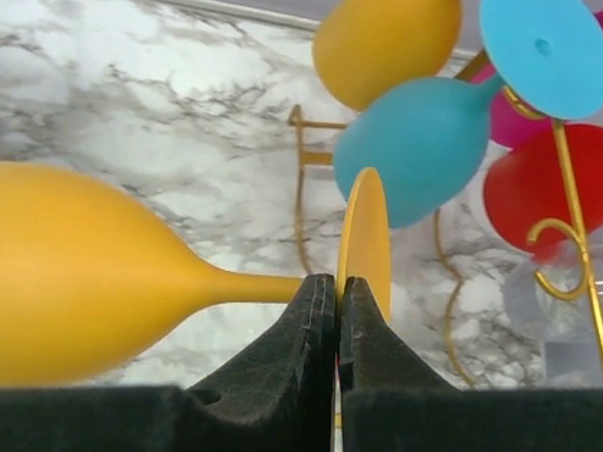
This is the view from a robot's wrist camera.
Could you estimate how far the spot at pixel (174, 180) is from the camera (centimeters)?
54.0 cm

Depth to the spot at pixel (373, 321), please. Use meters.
0.106 m

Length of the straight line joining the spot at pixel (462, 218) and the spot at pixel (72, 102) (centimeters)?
40.4 cm

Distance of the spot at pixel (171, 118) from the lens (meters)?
0.556 m

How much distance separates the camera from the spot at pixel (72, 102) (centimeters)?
53.8 cm

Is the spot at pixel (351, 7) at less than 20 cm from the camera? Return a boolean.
false

